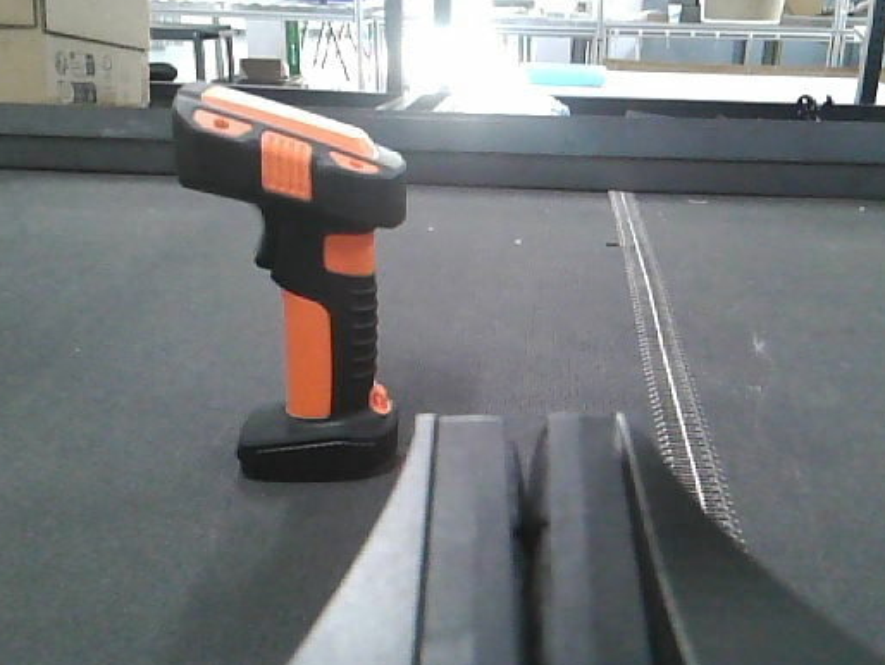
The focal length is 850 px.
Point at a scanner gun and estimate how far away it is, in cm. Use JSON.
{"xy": [309, 295], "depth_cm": 39.4}
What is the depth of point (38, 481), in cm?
40.9
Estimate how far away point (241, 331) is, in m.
0.583
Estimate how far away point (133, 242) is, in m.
0.769
